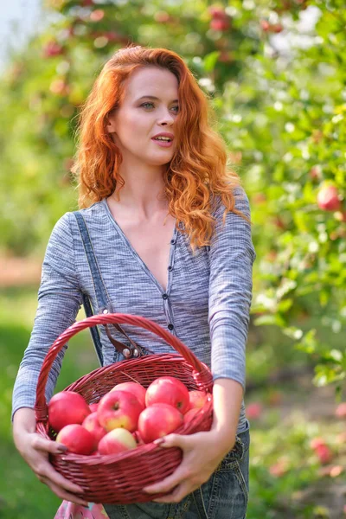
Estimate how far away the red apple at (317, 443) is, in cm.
751.4
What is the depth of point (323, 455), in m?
7.38
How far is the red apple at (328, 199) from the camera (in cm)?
588.9
